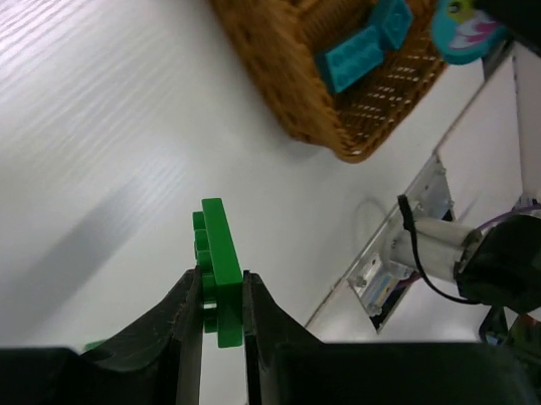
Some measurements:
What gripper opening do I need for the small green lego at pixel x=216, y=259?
About 1.5 centimetres.
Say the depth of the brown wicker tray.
About 22.8 centimetres.
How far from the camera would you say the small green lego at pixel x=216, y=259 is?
About 14.6 centimetres.
